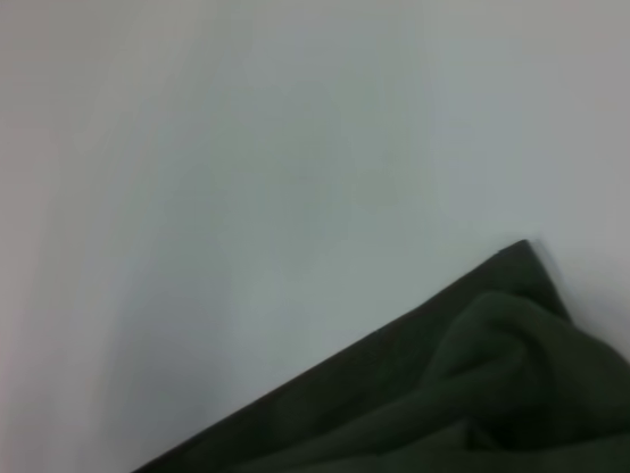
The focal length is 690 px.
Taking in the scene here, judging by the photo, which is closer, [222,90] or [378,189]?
[378,189]

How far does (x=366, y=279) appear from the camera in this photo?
325 millimetres

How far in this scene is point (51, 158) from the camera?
0.440 m

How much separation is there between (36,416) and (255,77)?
0.739ft

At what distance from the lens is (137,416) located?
0.360 meters

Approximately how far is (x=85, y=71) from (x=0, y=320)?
16.6 cm

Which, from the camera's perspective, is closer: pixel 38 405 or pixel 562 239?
pixel 562 239

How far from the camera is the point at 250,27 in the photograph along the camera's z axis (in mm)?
399

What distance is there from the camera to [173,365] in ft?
1.174

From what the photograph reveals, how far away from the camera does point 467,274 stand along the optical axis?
303mm

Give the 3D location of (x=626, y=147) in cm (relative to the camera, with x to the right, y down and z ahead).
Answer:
(13.0, -3.7, 29.3)

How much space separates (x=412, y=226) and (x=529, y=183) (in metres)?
0.055

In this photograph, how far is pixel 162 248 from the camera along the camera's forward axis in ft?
1.256

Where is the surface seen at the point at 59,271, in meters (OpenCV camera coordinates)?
(-0.151, 0.021, 0.410)

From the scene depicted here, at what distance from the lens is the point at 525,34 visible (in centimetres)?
32.6

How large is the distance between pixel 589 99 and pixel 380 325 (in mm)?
135

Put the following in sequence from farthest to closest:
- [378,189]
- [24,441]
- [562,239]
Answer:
1. [24,441]
2. [378,189]
3. [562,239]

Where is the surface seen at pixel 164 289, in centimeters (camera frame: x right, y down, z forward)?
(-8.2, 2.9, 37.4)

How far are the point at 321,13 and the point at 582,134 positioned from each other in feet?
0.518

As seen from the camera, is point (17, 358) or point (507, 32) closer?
point (507, 32)

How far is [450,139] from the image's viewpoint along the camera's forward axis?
326 mm

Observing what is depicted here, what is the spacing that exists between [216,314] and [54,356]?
0.107 meters

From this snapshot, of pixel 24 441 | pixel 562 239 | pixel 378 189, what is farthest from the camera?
pixel 24 441
